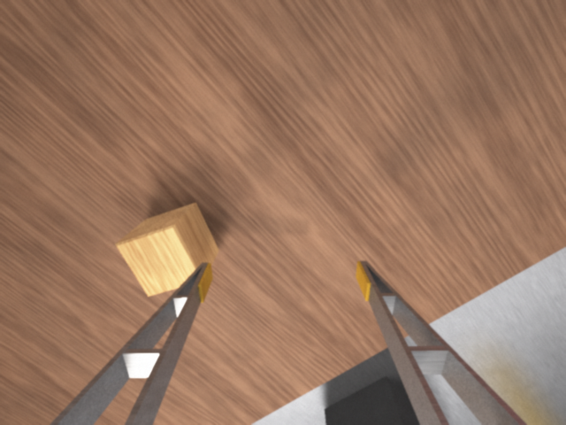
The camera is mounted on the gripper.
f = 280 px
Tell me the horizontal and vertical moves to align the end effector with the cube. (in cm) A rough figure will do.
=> 7 cm to the left, 1 cm up
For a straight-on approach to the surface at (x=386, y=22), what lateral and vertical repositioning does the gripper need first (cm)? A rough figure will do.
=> 6 cm to the right, 13 cm up
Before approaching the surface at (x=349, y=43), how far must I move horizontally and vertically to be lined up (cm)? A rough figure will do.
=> 4 cm to the right, 12 cm up
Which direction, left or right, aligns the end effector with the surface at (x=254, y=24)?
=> Left
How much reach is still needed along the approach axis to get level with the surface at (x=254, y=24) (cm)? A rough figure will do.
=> 6 cm
